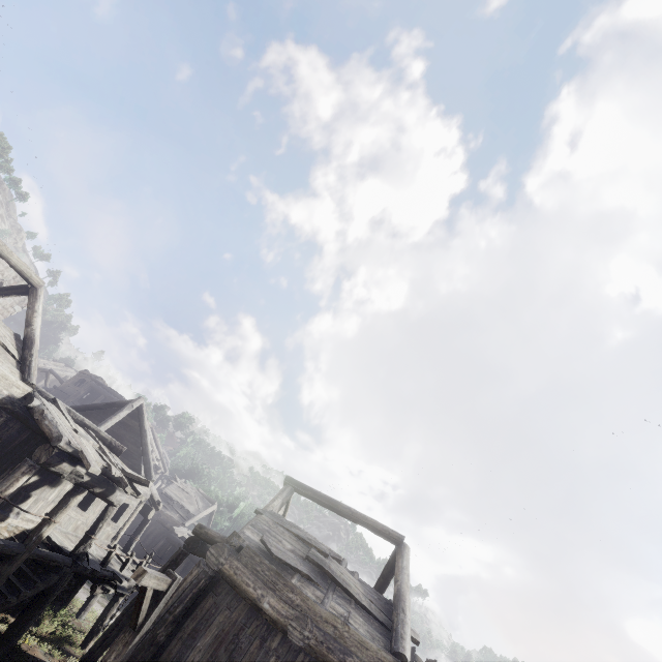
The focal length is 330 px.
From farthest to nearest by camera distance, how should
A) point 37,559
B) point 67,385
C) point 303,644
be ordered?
point 67,385 > point 37,559 > point 303,644

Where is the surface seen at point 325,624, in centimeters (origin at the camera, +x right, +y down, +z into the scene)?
(-13, 662, 747)

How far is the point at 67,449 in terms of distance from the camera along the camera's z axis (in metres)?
9.59

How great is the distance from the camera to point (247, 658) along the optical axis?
23.0ft

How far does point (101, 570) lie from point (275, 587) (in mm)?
9480

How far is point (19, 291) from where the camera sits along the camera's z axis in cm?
1321

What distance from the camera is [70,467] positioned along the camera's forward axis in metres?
10.0

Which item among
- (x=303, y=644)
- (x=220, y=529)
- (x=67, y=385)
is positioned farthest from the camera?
(x=220, y=529)

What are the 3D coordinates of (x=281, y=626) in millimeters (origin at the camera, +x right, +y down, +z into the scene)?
(-1089, 6545, 7336)

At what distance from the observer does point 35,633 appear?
11.9 m

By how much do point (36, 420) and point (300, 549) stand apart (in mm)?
8734

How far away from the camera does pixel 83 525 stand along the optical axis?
14.1m

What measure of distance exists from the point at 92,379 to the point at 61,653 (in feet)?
92.0

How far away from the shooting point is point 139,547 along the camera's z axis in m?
26.0

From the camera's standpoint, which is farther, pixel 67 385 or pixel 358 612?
pixel 67 385

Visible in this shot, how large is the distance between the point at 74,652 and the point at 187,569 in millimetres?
13979

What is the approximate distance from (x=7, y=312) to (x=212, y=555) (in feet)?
98.5

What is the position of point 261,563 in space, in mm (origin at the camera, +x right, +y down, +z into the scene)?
(-1711, 5689, 8109)

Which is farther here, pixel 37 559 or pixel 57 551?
pixel 57 551

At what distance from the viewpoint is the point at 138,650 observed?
675cm

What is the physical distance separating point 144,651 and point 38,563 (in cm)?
704

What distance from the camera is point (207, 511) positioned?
30672 millimetres

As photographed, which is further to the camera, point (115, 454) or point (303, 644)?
point (115, 454)
